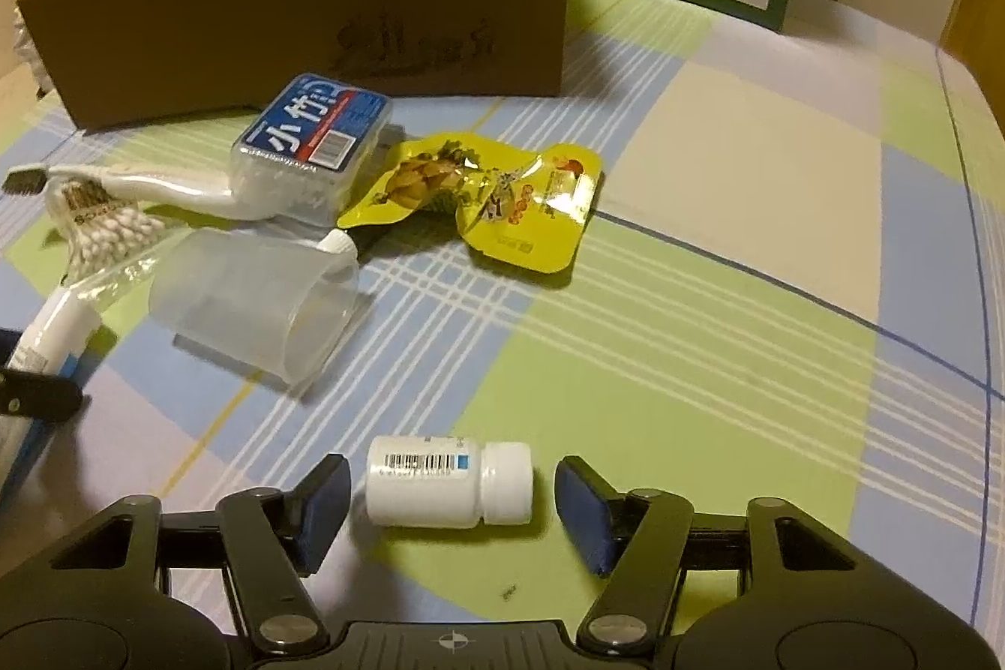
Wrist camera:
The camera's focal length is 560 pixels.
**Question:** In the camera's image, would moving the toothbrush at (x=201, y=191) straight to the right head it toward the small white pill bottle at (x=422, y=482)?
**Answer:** yes

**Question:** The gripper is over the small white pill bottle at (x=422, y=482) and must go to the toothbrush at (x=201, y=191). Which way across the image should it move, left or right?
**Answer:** left

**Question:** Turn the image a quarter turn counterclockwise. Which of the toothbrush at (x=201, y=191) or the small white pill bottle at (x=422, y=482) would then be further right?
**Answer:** the small white pill bottle

